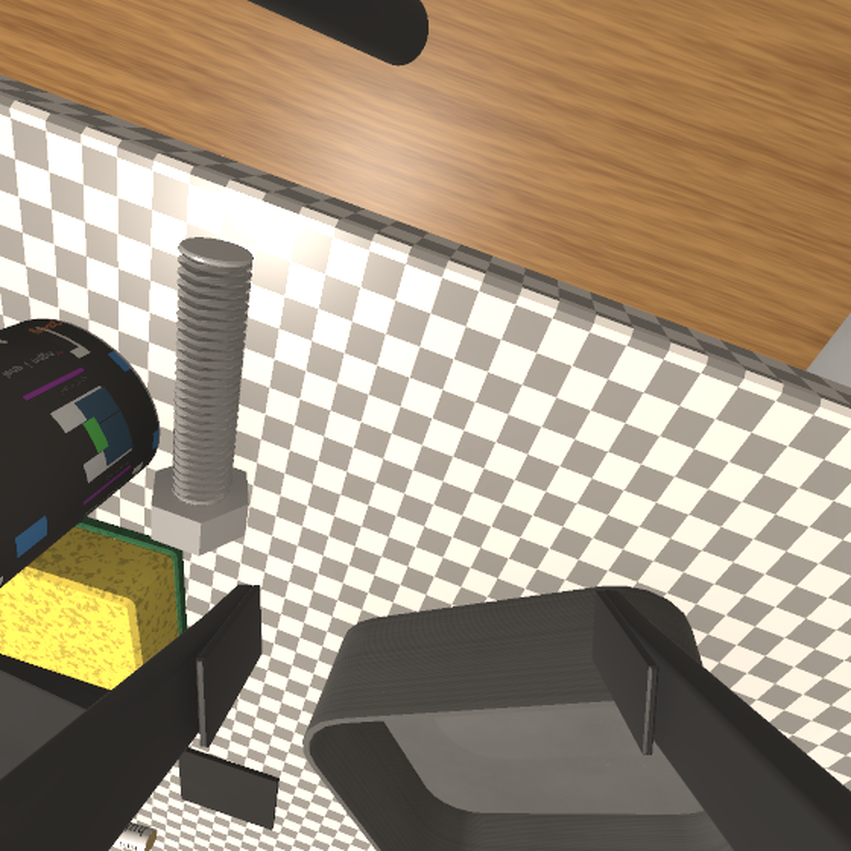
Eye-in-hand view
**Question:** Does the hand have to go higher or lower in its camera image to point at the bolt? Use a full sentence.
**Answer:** To be aimed dead at the bolt, I should move in my camera view up.

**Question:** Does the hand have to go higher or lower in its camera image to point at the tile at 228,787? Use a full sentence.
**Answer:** To be aimed dead at the tile at 228,787, I should move in my camera view down.

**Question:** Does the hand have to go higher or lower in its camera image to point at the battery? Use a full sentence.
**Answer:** To be aimed dead at the battery, I should move in my camera view down.

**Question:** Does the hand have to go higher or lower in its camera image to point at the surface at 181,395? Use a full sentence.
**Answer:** To be aimed dead at the surface at 181,395, I should move in my camera view up.

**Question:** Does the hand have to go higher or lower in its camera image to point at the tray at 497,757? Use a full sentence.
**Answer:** To be aimed dead at the tray, I should move in my camera view down.

